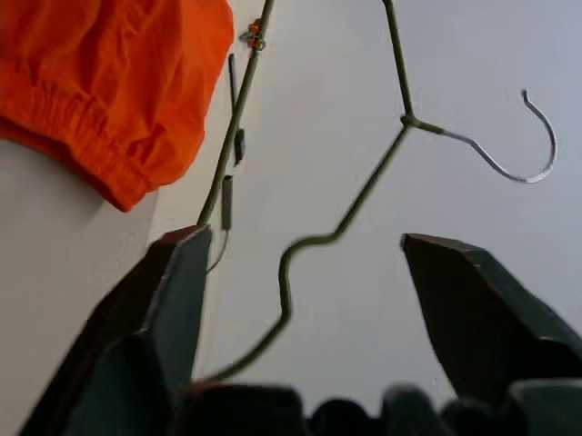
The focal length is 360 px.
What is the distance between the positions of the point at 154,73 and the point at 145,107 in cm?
2.4

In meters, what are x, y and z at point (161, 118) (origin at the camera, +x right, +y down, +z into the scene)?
(-0.094, -0.073, 0.268)

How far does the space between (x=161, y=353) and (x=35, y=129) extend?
7.06 inches

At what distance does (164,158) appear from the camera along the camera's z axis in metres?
0.27

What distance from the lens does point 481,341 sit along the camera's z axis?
0.229 feet

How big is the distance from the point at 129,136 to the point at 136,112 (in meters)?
0.02

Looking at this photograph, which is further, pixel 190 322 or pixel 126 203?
pixel 126 203

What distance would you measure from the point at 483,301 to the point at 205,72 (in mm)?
324

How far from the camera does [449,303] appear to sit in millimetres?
81

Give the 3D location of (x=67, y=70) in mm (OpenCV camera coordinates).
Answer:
(-121, -80, 195)

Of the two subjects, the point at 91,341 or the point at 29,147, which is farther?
the point at 29,147

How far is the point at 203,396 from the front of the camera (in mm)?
51

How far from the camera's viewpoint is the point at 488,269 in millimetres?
72

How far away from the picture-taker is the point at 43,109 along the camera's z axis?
188 mm

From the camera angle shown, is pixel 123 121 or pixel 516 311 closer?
pixel 516 311

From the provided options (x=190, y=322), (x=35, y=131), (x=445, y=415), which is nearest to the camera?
(x=445, y=415)

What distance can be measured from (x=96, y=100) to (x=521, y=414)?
0.766 feet

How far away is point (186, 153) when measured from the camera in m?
0.29

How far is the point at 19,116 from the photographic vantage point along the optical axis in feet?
0.59

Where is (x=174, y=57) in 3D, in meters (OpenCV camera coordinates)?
(-0.080, -0.112, 0.253)

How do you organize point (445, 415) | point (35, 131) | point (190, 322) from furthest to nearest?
point (35, 131) > point (190, 322) > point (445, 415)

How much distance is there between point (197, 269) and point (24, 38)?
0.570ft

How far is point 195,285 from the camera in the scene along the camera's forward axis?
86 mm
